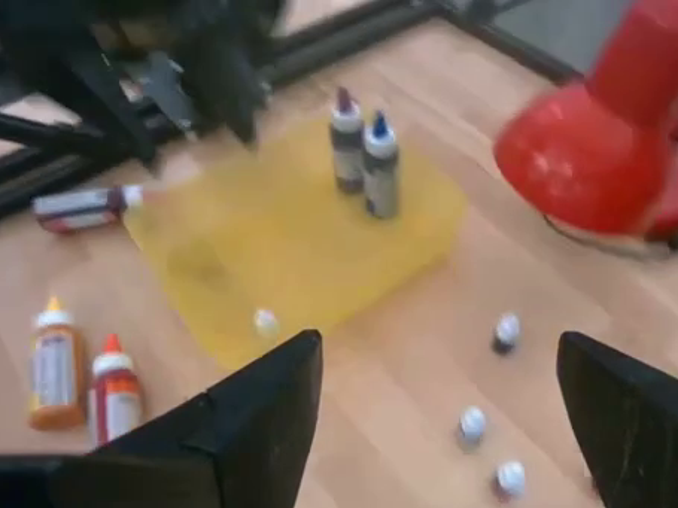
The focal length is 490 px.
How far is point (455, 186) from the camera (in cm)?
52.8
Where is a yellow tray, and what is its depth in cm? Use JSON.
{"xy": [258, 240], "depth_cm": 48.4}
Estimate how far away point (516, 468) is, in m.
0.324
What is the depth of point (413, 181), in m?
0.533
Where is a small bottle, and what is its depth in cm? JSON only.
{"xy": [55, 414], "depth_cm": 35.6}
